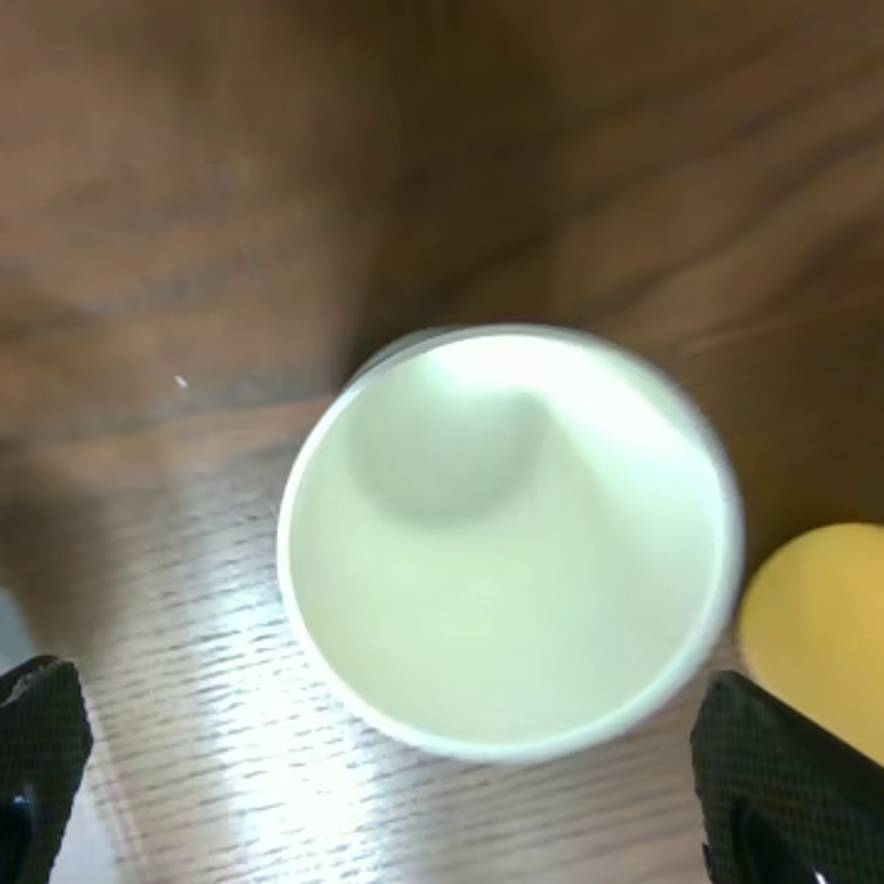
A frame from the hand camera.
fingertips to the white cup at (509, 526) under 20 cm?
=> yes
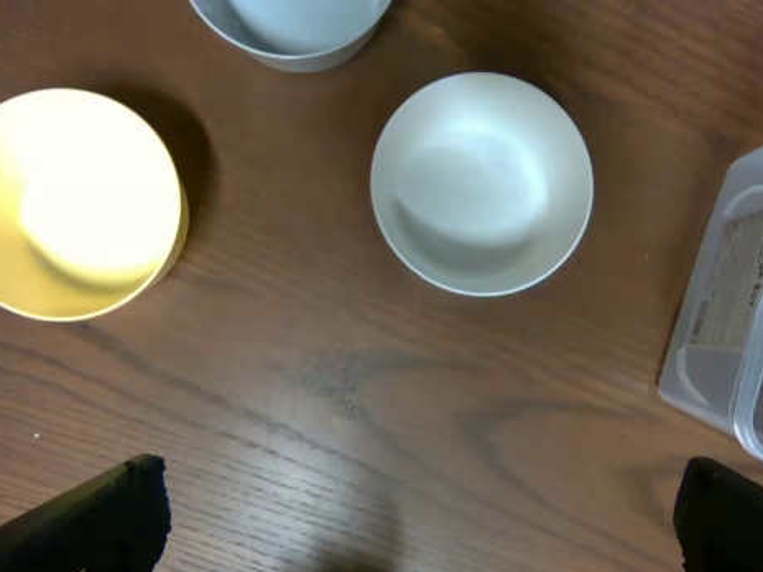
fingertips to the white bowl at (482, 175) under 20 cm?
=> no
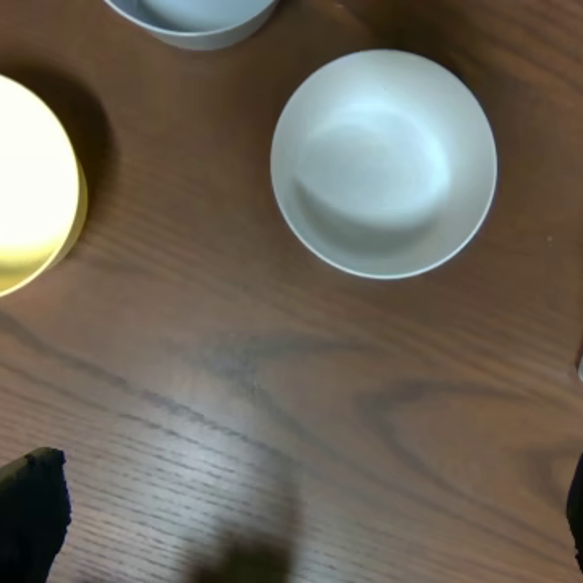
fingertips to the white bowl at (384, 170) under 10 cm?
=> no
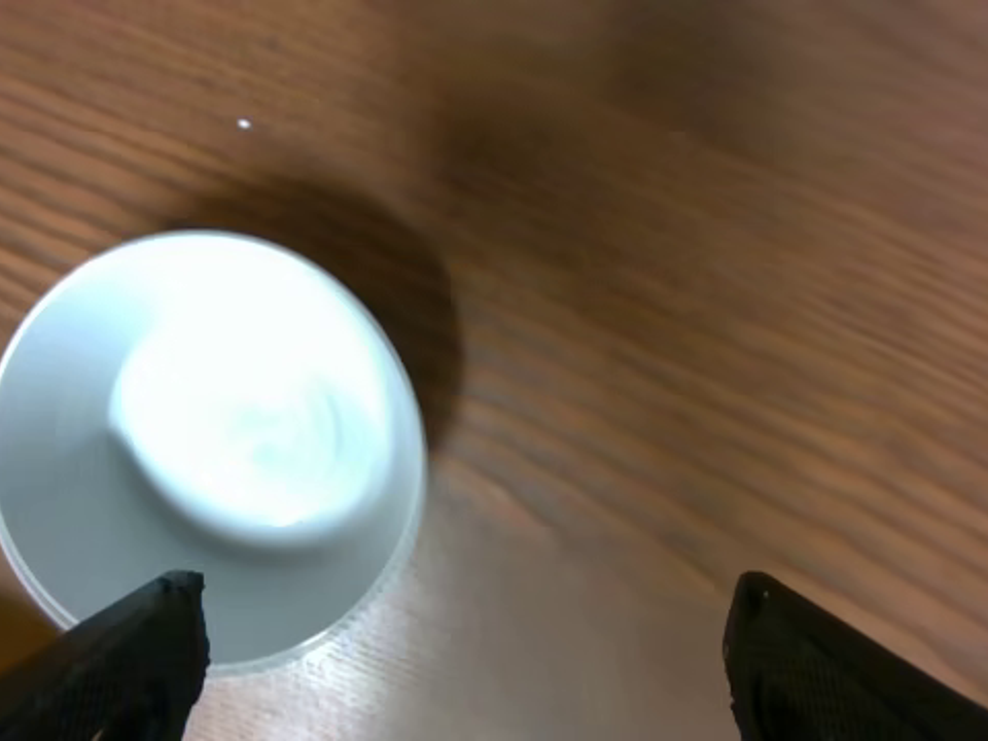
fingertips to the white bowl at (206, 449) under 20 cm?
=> yes
